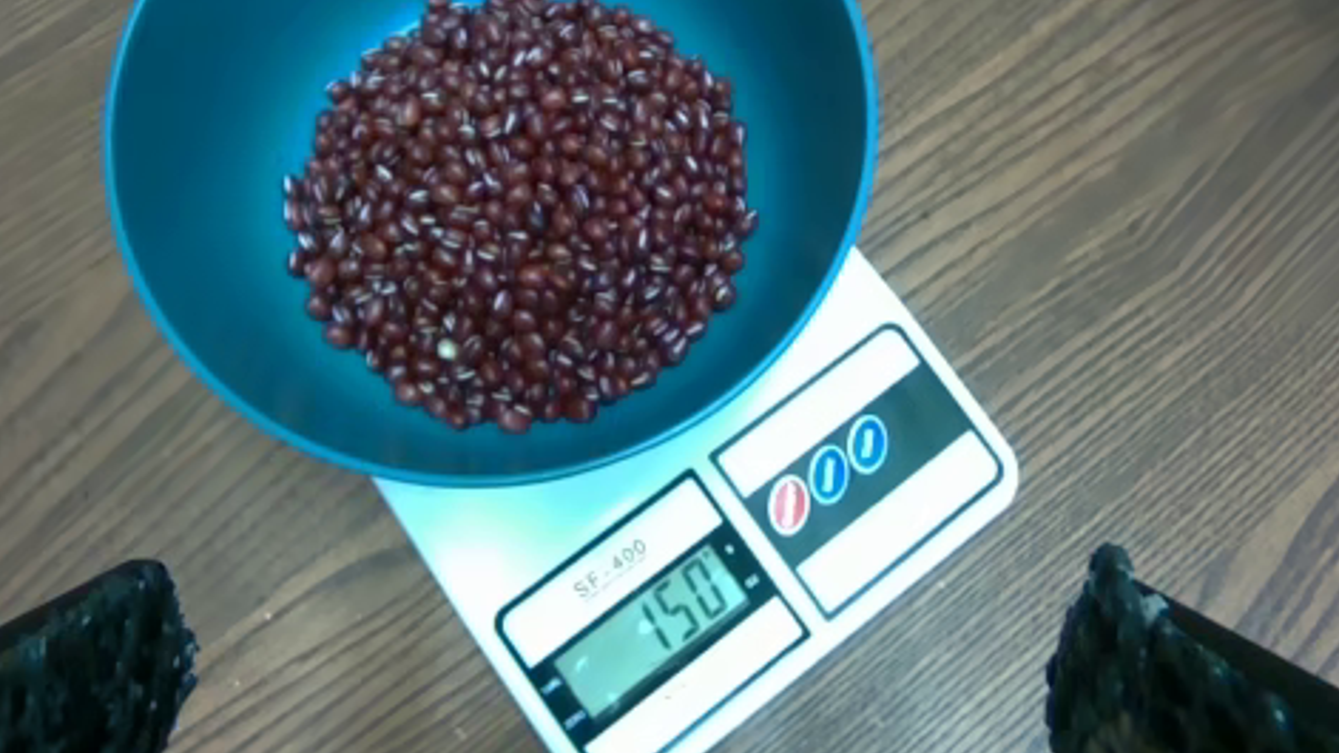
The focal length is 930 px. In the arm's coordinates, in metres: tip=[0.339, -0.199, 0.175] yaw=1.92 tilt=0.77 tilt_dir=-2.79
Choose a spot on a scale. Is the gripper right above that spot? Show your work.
Scale: pixel (655, 581)
Spot straight below the gripper: (629, 600)
Offset right in the picture ≈ 0.007 m
Offset up in the picture ≈ 0.005 m
Picture right, in the arm's axes = (cos(yaw), sin(yaw)) = (cos(1.92), sin(1.92)) = (-0.342, 0.940)
Picture up, in the arm's axes = (-sin(yaw), cos(yaw)) = (-0.940, -0.342)
Move = offset right × picture right + offset up × picture up = 0.007 × (-0.342, 0.940) + 0.005 × (-0.940, -0.342) = (-0.007, 0.005) m
Goal = tip + move = (0.339, -0.199) + (-0.007, 0.005) = (0.332, -0.194) m
Length of the move = √((-0.007)² + 0.005²) = 0.009 m
Lined up (within 0.02 m)? 0.009 < 0.02, so yes
